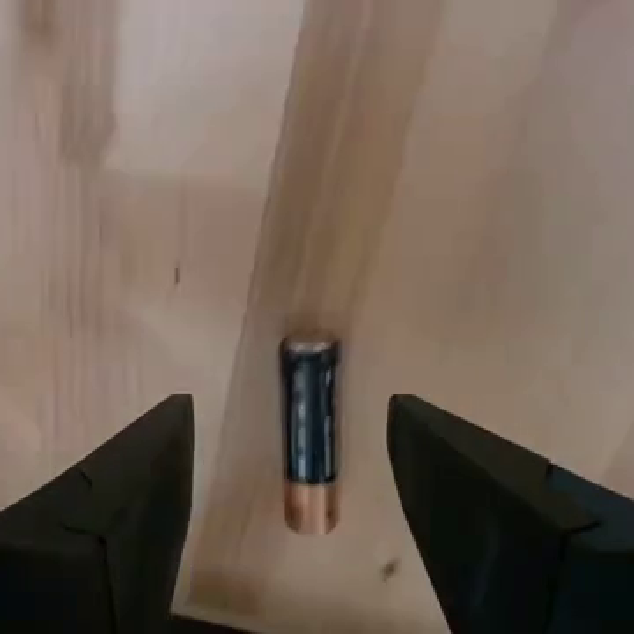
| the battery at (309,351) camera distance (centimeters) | 13.0 |
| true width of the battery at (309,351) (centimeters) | 1.3 |
